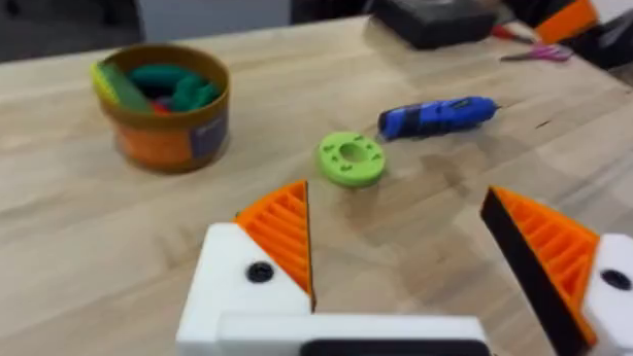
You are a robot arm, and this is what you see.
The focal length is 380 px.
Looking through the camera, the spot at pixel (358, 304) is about 0.377 meters away.
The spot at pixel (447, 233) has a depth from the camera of 0.456 meters.
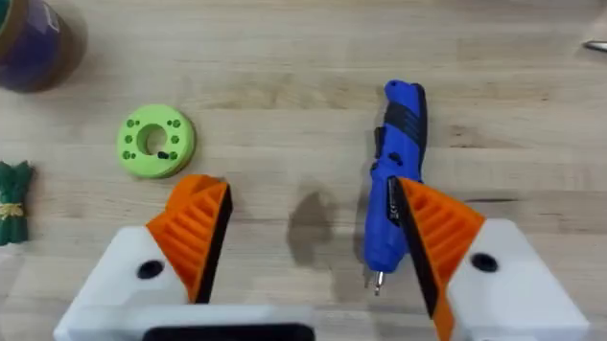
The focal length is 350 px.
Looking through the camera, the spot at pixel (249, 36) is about 0.438 meters away.
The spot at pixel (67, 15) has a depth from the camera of 0.469 meters.
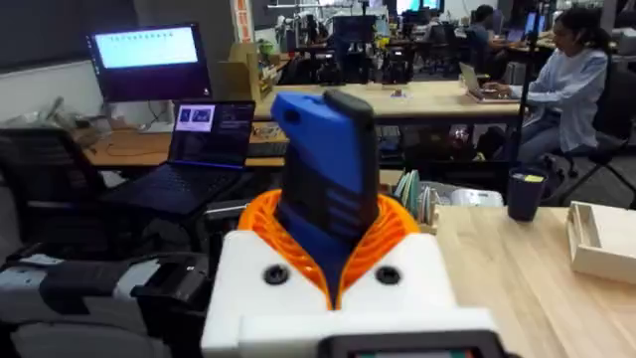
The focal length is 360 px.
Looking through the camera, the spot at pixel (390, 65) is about 3.045 meters away.
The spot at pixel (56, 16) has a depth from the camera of 2.105 meters.
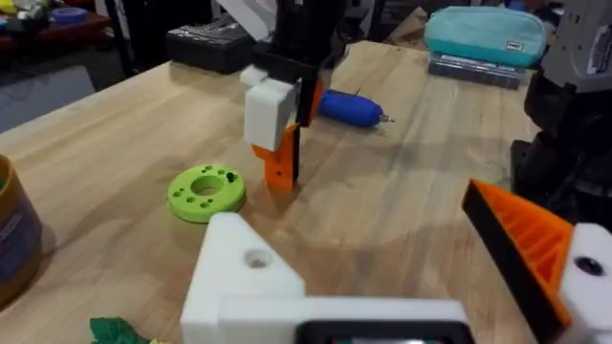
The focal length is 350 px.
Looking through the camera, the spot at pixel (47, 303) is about 0.305 meters away.
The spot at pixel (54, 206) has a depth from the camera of 0.400 meters.
